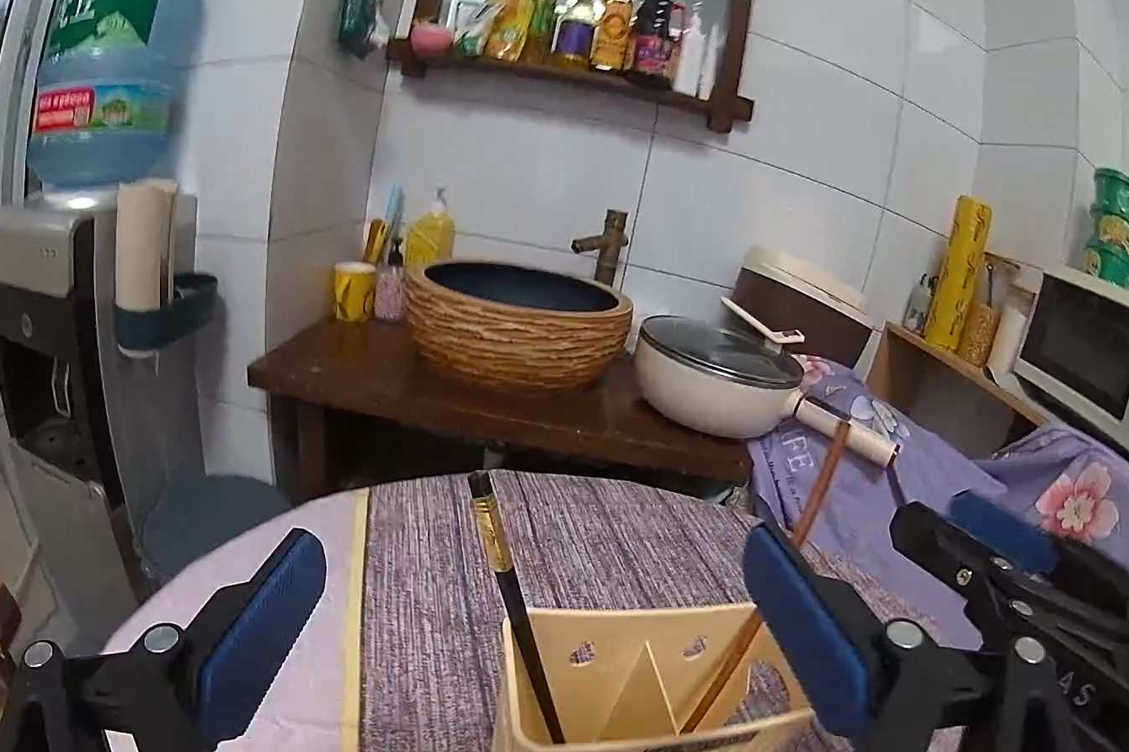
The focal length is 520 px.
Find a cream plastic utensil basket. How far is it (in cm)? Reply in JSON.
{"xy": [628, 677], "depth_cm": 22.6}
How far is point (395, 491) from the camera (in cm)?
50.1
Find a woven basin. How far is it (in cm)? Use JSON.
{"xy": [502, 325], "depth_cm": 70.6}
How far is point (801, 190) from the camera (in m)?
1.00
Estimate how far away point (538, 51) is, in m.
0.87
